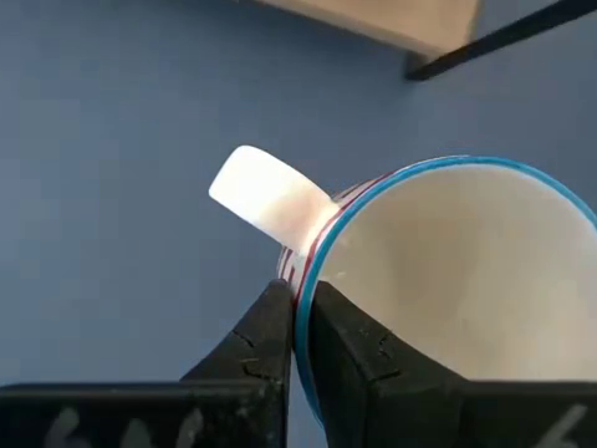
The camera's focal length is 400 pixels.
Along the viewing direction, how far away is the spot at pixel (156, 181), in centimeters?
Around 20.9 centimeters

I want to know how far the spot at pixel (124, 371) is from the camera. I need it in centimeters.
Around 20.6 centimeters

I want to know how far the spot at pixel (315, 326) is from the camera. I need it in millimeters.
Around 87 millimeters

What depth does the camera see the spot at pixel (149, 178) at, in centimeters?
Around 20.9 centimeters

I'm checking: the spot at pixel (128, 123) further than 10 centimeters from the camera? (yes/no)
Yes

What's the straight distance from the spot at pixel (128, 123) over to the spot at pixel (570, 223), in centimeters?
Around 19.4 centimeters

